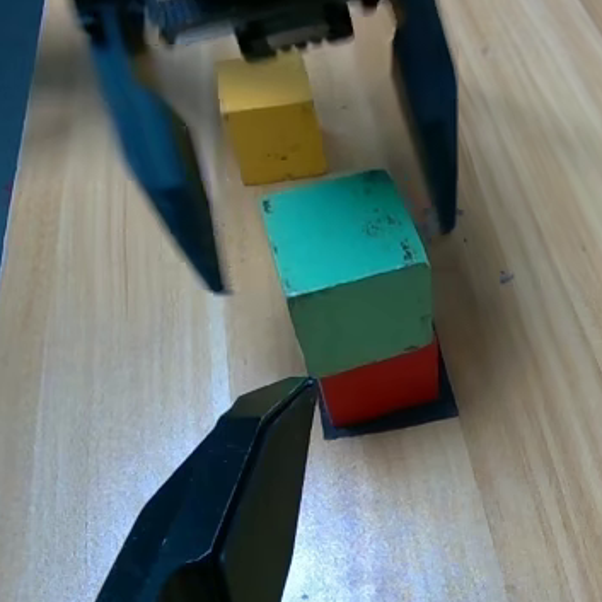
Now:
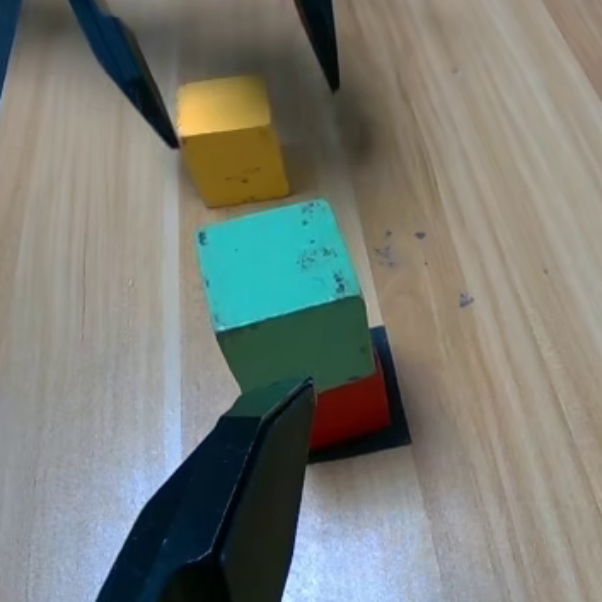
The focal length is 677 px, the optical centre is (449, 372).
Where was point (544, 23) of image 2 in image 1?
[572, 4]
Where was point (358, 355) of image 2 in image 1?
[418, 324]
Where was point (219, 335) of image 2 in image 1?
[290, 300]
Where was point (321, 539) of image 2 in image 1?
[374, 508]
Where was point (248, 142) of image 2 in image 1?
[289, 118]
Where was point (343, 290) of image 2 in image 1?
[411, 257]
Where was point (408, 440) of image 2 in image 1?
[455, 412]
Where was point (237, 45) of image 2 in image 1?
hidden
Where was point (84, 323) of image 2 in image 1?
[128, 297]
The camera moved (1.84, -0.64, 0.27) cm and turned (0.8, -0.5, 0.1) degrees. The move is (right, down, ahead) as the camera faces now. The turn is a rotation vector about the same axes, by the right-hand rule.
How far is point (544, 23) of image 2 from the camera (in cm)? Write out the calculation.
Match in image 1: (572, 4)
Lens distortion: small
Without the rotation = (572, 4) rotated by (-0.8, 0.5, -0.1) degrees = (577, 15)
Shift in x = 577 − 544 = 33 px
Pixels from centre = 577 − 449 = 128 px
Depth = (focal length × move right − pixels from centre × move ahead) / shift = (677 × 1.84 − 128 × 0.27) / 33 = (1245.68 − 34.56) / 33 = 1211.12 / 33 = 36.7 cm
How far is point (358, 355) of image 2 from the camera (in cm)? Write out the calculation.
Match in image 1: (418, 324)
Lens distortion: small
Without the rotation = (418, 324) rotated by (-0.8, 0.5, -0.1) degrees = (424, 334)
Shift in x = 424 − 358 = 66 px
Pixels from centre = 424 − 449 = -25 px
Depth = (focal length × move right − pixels from centre × move ahead) / shift = (677 × 1.84 − (-25) × 0.27) / 66 = (1245.68 − (-6.75)) / 66 = 1252.43 / 66 = 19.0 cm
